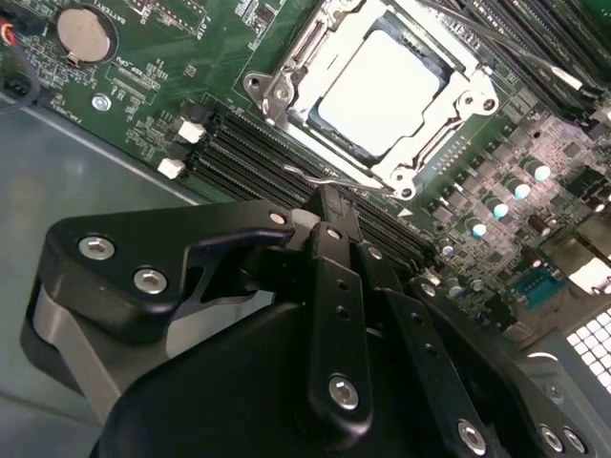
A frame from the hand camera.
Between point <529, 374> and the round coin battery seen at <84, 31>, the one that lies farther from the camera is point <529, 374>.
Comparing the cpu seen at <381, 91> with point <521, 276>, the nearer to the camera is the cpu seen at <381, 91>.
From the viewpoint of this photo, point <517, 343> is 0.229 meters away.
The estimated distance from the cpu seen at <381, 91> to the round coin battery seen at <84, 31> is 0.125 meters.
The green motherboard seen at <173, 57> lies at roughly 0.163 meters from the camera.
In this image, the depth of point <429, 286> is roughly 0.119 meters.
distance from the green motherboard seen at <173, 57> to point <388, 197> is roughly 0.123 meters
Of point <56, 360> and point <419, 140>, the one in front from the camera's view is point <56, 360>.
